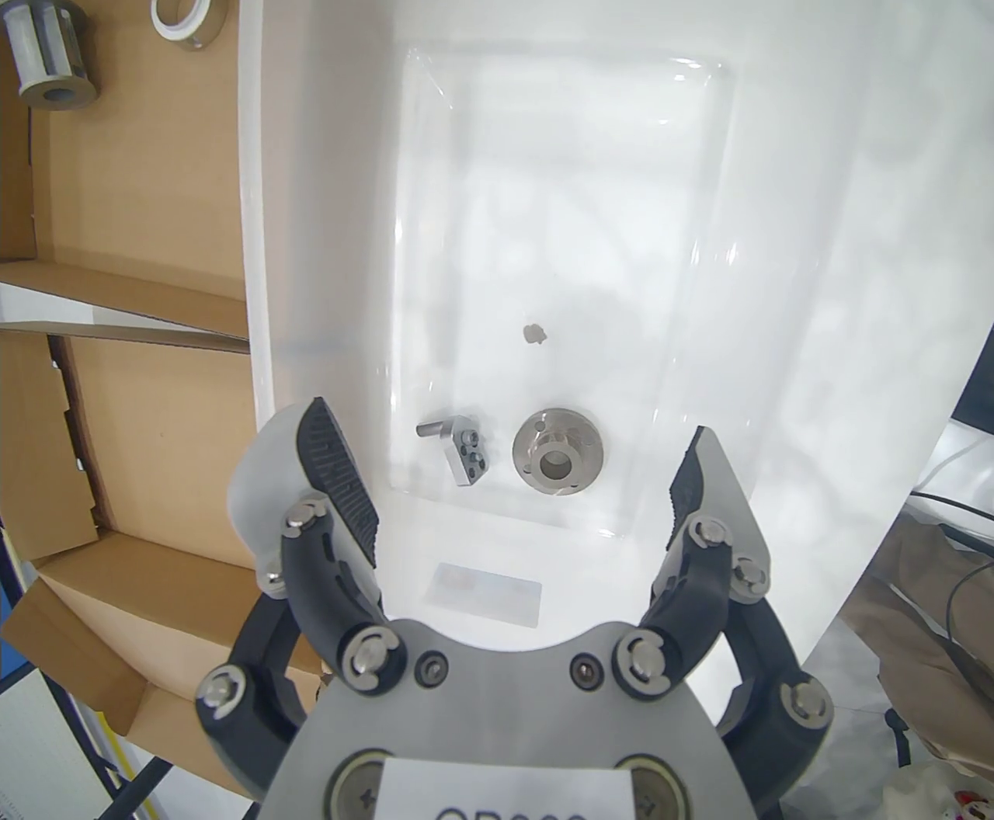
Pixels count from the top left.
(1) Does the flanged metal bushing near column 557, row 451 measure wider than 4.5 inches across? True or false?
Solution: False.
(2) Guess how far the flanged metal bushing near column 557, row 451 is from the lens. In inches, please. Use a full sentence.
Solution: The estimated depth of the flanged metal bushing near column 557, row 451 from the camera is 8.1 inches.
